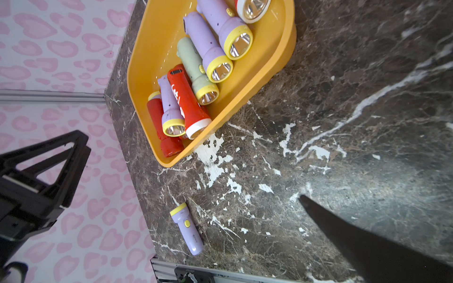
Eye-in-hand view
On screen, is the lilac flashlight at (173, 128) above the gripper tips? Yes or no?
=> Yes.
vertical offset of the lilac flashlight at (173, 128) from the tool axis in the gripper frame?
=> Down by 3.0 cm.
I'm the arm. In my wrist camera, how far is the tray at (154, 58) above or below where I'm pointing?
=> Up by 8.4 cm.
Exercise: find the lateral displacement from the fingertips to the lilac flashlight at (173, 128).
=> Left by 10.3 cm.
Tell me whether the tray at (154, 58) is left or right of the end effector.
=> Left.
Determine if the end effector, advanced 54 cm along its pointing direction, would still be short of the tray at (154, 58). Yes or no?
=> No.
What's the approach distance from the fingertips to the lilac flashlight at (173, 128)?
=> 22.5 cm.
